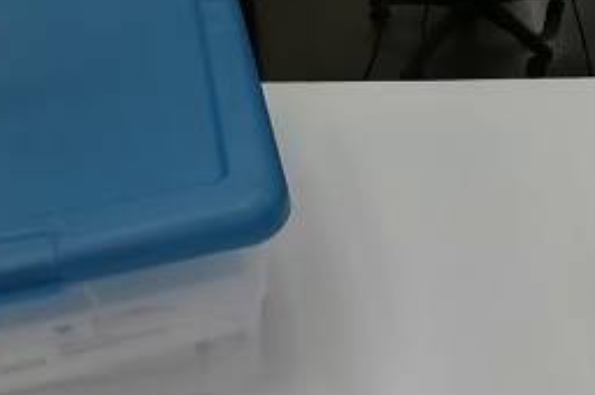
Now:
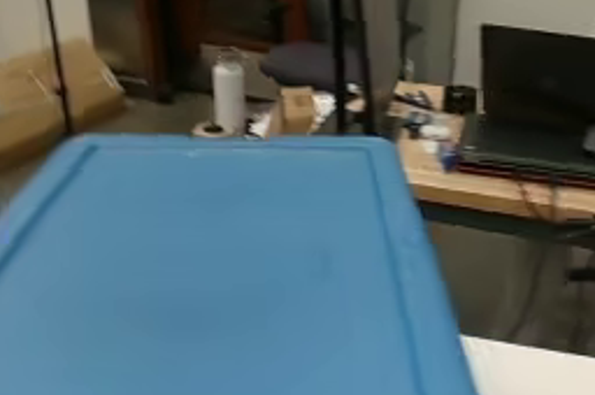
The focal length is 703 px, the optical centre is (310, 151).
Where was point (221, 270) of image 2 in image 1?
[34, 52]
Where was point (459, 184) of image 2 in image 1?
out of view
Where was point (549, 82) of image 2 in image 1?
out of view
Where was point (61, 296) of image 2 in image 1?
out of view
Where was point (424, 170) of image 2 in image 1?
out of view
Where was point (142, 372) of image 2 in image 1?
out of view
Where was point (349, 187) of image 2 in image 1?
out of view
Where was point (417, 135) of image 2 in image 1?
out of view
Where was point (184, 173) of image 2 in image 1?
out of view
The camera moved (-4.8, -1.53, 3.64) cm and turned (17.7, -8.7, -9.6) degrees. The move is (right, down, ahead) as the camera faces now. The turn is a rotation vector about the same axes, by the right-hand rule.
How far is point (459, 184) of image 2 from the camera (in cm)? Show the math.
In image 1: out of view, so can't triangulate
Depth by eye ≈ 120.3 cm
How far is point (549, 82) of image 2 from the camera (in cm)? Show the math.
In image 1: out of view, so can't triangulate
Depth by eye ≈ 132.4 cm
